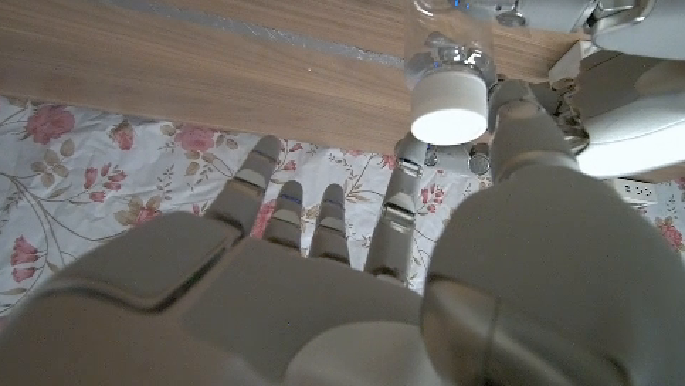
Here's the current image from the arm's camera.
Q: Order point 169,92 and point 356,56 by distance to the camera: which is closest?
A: point 356,56
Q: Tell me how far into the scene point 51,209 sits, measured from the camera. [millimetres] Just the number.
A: 494
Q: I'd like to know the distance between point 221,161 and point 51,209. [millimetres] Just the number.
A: 238
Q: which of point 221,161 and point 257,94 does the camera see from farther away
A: point 221,161
